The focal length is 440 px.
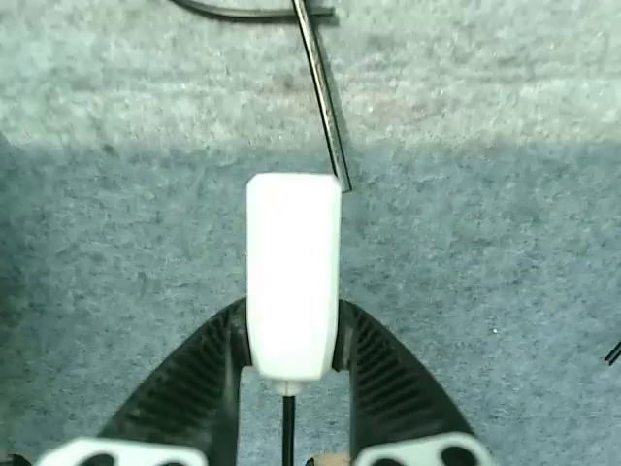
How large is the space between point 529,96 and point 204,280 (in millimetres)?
162

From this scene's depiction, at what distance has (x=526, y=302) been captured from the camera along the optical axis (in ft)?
0.695

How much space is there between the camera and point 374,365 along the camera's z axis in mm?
100

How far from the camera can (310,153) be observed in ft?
0.608

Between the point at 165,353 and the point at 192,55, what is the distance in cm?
14.6

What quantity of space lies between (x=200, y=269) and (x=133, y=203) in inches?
1.64

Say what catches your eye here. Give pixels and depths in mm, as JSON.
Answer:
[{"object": "white corded block", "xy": [292, 262], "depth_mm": 110}]

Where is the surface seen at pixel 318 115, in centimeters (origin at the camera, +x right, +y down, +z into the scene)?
(-0.2, -4.9, 17.9)

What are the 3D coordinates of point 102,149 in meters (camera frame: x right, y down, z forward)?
(-0.093, -0.035, 0.185)

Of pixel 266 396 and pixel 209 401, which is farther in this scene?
pixel 266 396

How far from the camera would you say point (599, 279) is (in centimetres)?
20.7

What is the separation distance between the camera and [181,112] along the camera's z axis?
7.06 inches

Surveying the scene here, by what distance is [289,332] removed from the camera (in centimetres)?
11.2

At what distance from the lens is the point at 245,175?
18.9cm

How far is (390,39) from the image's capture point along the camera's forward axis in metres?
0.169

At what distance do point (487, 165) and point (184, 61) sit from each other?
131 millimetres

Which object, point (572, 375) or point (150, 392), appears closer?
point (150, 392)

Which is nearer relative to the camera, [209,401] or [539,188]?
[209,401]
